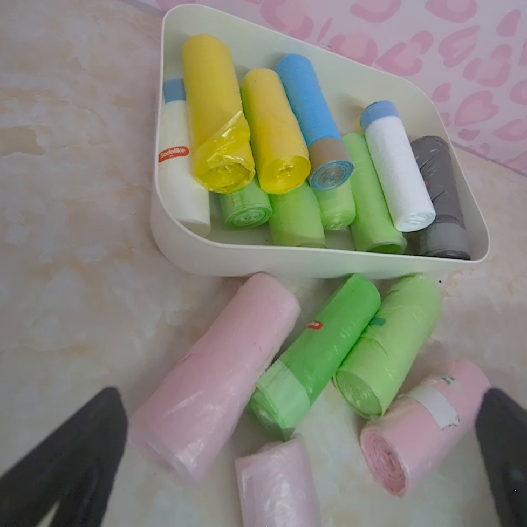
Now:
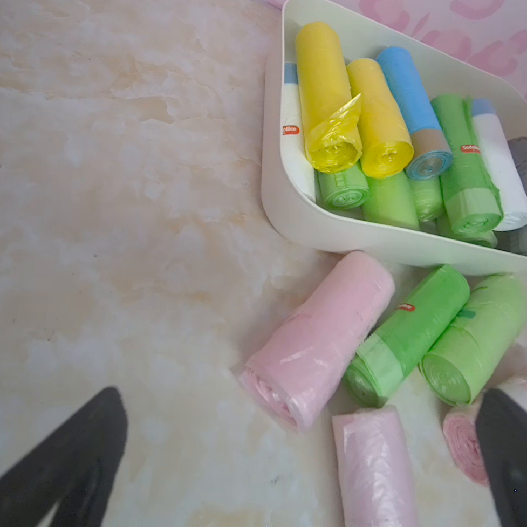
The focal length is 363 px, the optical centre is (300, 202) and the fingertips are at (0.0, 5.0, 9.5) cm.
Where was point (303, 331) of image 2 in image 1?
[193, 374]
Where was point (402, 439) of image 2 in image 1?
[305, 471]
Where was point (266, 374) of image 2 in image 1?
[149, 430]
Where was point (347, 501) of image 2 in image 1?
out of view
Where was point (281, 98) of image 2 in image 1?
[159, 119]
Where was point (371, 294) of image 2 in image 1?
[272, 319]
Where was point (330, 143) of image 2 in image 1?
[216, 164]
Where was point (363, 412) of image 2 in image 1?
[264, 451]
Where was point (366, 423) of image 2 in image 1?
[264, 464]
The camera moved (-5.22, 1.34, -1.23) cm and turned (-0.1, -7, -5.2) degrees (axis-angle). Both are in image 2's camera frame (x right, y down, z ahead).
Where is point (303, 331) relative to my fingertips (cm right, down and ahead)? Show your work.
In image 1: (193, 374)
Lens distortion: small
Without the rotation = (193, 374) rotated by (0.1, 7, 5.2) degrees = (225, 360)
Parallax in x = 225 - 303 = -78 px
Pixels from centre = 225 - 300 = -75 px
Depth = (focal length * move right - pixels from centre * move ahead) / parallax = (363 * (-5.22) - (-75) * (-1.23)) / (-78) = (-1894.86 - 92.25) / (-78) = -1987.11 / (-78) = 25.5 cm
Right of the camera ~ 0.2 cm
Down from the camera ~ 8.5 cm
From the fingertips = (right, down, depth) - fingertips = (0.2, 8.5, 25.5) - (0.0, 5.0, 9.5) = (0.2, 3.5, 16.0) cm
Between the fingers? no
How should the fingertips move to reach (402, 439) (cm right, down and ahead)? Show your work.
In image 1: (305, 471)
Lens distortion: small
Without the rotation = (305, 471) rotated by (0.1, 7, 5.2) degrees = (325, 473)
Parallax in x = 325 - 402 = -77 px
Pixels from centre = 325 - 300 = 25 px
Depth = (focal length * move right - pixels from centre * move ahead) / parallax = (363 * (-5.22) - 25 * (-1.23)) / (-77) = (-1894.86 - (-30.75)) / (-77) = -1864.11 / (-77) = 24.2 cm
Right of the camera ~ 6.8 cm
Down from the camera ~ 14.9 cm
From the fingertips = (right, down, depth) - fingertips = (6.8, 14.9, 24.2) - (0.0, 5.0, 9.5) = (6.8, 9.9, 14.7) cm
Between the fingers? no
